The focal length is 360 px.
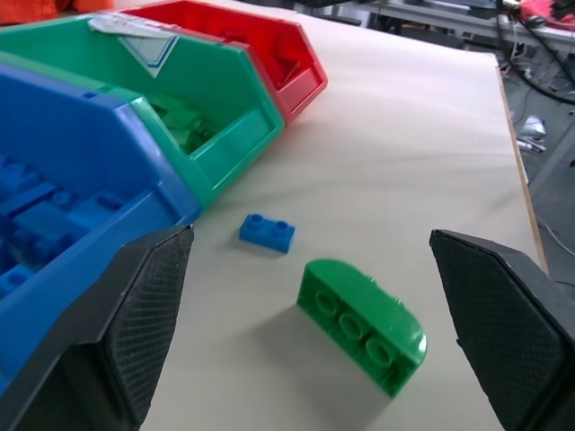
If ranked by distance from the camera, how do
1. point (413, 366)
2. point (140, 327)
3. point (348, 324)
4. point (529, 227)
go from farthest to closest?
point (529, 227) > point (348, 324) > point (413, 366) > point (140, 327)

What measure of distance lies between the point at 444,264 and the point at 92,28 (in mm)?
293

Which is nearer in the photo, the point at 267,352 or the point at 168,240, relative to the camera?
the point at 168,240

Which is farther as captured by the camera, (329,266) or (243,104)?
(243,104)

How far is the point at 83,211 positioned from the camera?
17.0 cm

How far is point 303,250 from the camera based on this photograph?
20.7cm

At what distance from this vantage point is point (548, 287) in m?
0.066

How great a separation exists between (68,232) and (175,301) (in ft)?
0.371

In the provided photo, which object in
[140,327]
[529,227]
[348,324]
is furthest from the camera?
[529,227]

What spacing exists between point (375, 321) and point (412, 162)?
0.656 ft

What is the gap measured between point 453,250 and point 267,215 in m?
0.147

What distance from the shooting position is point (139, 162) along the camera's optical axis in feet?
0.515

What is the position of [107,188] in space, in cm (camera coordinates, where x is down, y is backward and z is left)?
(-1.4, -17.8, 9.0)

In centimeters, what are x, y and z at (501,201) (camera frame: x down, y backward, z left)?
(-1.2, -26.6, -16.3)

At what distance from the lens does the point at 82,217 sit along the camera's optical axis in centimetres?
16.6

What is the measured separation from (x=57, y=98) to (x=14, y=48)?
108 millimetres

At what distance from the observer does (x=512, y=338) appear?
67mm

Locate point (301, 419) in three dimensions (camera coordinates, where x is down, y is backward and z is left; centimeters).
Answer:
(7.8, -13.5, -0.6)

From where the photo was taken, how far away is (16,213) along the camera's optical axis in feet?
0.587

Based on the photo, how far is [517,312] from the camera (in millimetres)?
66

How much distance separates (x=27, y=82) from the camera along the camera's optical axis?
0.161m

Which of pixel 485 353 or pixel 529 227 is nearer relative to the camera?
pixel 485 353
